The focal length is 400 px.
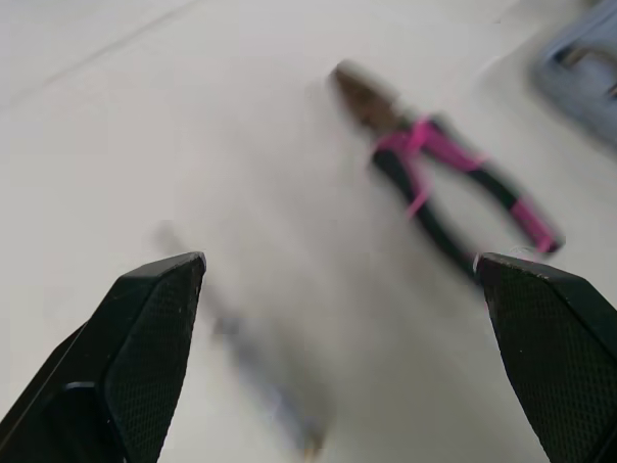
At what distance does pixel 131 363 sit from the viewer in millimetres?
61

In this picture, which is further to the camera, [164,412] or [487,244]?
[487,244]

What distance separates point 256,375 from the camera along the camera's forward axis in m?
0.170

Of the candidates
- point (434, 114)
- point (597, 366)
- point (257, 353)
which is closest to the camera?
point (597, 366)

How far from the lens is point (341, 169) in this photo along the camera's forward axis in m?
0.225

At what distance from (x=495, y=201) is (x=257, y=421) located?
0.517 feet

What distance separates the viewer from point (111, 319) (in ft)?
0.207

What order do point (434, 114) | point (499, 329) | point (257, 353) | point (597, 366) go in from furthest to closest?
point (434, 114)
point (257, 353)
point (499, 329)
point (597, 366)

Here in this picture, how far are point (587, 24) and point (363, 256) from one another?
8.84 inches

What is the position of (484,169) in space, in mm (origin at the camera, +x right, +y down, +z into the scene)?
(92, -33, 210)

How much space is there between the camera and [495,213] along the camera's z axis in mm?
210

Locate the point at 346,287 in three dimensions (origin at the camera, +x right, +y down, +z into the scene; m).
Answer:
(0.018, 0.027, 0.193)

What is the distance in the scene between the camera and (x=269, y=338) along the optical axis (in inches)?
7.06

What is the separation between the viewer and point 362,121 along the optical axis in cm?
22.8

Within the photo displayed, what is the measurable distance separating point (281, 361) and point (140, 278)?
0.375ft

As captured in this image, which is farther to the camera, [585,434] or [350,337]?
[350,337]

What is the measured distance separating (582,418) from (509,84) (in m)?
0.241

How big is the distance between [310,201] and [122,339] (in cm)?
16.1

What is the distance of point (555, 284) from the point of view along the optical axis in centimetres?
7.3

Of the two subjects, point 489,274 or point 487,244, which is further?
point 487,244

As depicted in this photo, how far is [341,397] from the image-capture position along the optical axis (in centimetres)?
16.9

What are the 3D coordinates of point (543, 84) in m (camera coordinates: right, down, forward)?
(0.144, -0.090, 0.245)

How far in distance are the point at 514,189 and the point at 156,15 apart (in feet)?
0.865
